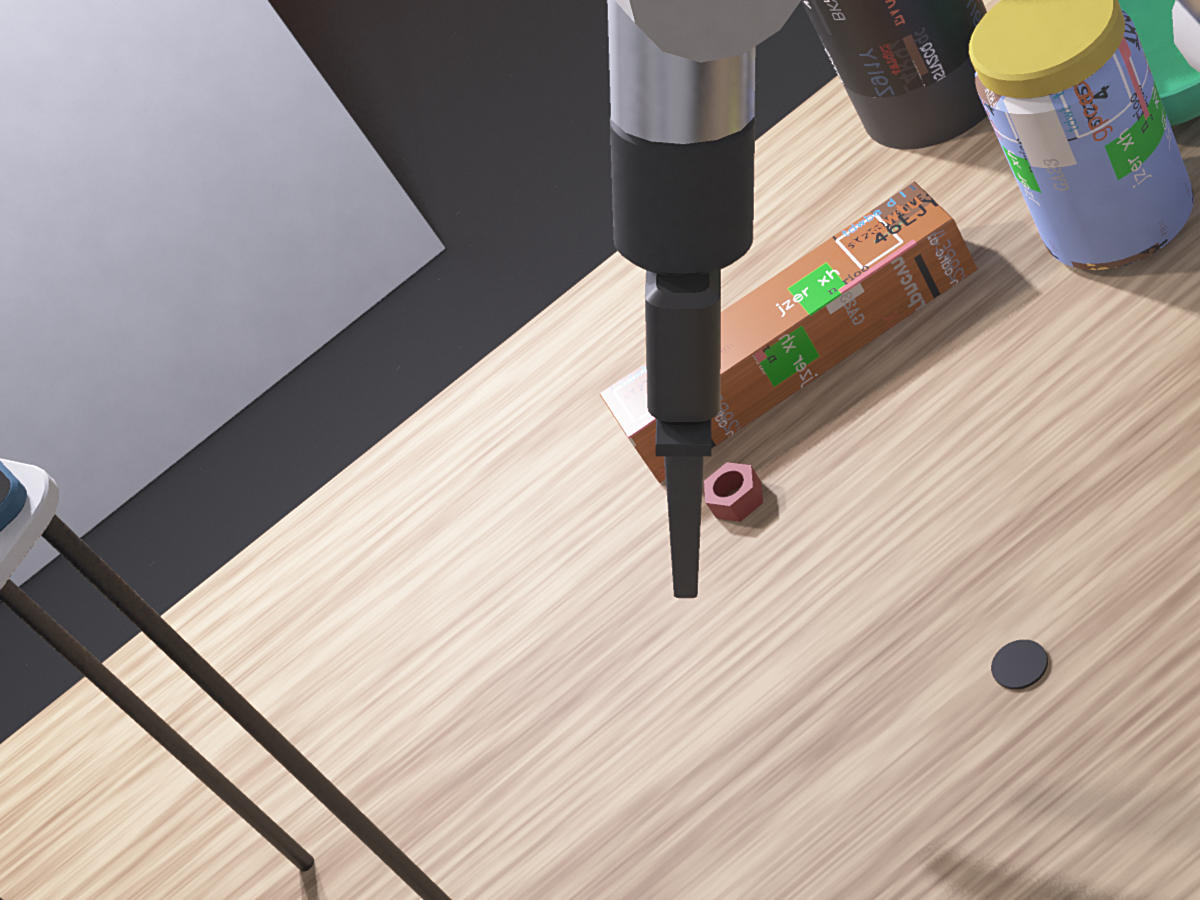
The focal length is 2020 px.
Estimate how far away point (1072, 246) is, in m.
0.99
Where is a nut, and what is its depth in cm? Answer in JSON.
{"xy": [729, 483], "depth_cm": 101.8}
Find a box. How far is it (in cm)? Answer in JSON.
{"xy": [816, 314], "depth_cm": 102.2}
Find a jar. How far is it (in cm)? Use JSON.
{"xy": [1082, 128], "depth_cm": 92.9}
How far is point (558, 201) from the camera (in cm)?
232.9
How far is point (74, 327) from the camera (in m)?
2.20
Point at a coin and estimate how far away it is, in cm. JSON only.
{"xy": [1019, 664], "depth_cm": 87.2}
